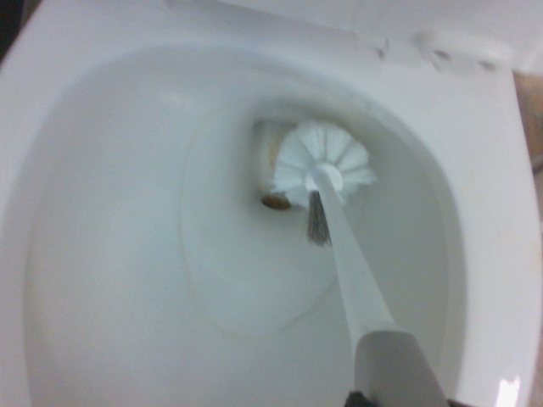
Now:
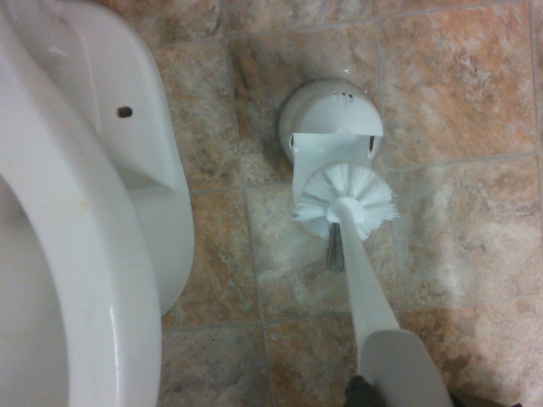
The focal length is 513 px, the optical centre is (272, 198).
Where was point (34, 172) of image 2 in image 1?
[495, 182]
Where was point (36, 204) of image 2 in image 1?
[482, 218]
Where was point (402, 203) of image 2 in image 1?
out of view
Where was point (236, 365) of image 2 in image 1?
out of view
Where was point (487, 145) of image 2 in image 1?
out of view
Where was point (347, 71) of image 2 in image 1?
out of view
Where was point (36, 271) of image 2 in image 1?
[272, 258]
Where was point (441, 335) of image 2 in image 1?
out of view
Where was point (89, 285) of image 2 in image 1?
[511, 332]
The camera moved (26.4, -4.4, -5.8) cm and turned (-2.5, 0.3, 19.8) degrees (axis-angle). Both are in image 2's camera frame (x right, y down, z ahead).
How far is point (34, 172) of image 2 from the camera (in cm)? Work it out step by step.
Match in image 1: (495, 182)
Lens distortion: small
Without the rotation = (495, 182) rotated by (2.5, -0.3, -19.8) degrees = (471, 86)
Parallax in x = 471 - 34 = 437 px
Pixels from centre = 471 - 272 = 199 px
Depth = (focal length * move right - pixels from centre * move ahead) / parallax = (513 * 26.4 - 199 * (-5.8)) / 437 = (13543.2 - (-1154.2)) / 437 = 14697.4 / 437 = 33.6 cm
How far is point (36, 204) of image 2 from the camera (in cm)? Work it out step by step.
Match in image 1: (482, 218)
Lens distortion: small
Without the rotation = (482, 218) rotated by (2.5, -0.3, -19.8) degrees = (470, 124)
Parallax in x = 470 - 36 = 434 px
Pixels from centre = 470 - 272 = 198 px
Depth = (focal length * move right - pixels from centre * move ahead) / parallax = (513 * 26.4 - 198 * (-5.8)) / 434 = (13543.2 - (-1148.4)) / 434 = 14691.6 / 434 = 33.9 cm
